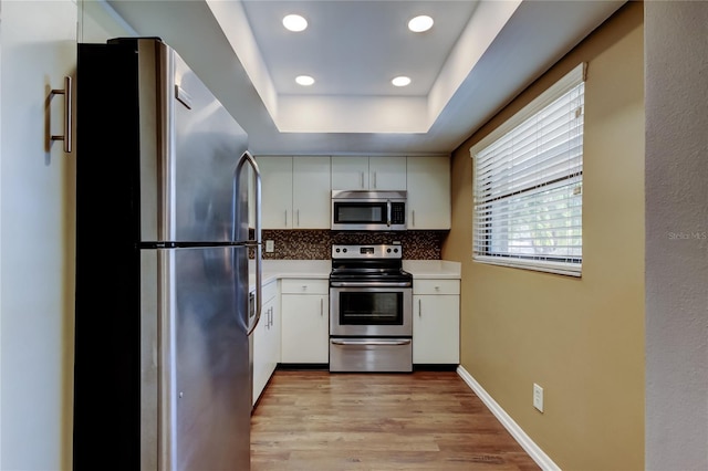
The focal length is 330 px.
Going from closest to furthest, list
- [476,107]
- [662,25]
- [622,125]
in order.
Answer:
[662,25] → [622,125] → [476,107]

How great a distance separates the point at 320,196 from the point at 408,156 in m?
0.98

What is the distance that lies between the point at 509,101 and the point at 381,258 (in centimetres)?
189

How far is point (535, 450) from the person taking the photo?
1.74 metres

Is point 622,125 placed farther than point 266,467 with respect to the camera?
No

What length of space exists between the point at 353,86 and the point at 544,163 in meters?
1.47

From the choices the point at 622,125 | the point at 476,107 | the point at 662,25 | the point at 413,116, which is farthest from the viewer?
the point at 413,116

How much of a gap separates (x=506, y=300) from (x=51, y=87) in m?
2.27

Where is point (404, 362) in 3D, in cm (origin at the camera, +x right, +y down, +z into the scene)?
(45, 114, 292)

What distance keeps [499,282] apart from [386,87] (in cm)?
165

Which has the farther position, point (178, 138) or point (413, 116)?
point (413, 116)

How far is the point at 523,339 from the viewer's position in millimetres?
1892

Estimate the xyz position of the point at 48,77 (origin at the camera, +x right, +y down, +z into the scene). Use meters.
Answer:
(-0.66, -0.34, 0.70)

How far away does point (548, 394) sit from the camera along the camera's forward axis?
65.6 inches

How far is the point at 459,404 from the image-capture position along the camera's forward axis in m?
2.35

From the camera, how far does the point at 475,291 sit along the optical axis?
262 centimetres

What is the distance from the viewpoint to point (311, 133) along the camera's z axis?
103 inches

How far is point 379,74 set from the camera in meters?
2.29

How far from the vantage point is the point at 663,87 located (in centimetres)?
58

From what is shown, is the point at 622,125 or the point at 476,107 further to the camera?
the point at 476,107

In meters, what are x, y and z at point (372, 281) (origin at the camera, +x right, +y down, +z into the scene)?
(0.17, 0.42, 2.95)

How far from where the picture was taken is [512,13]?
1255mm

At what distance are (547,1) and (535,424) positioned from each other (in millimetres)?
1977
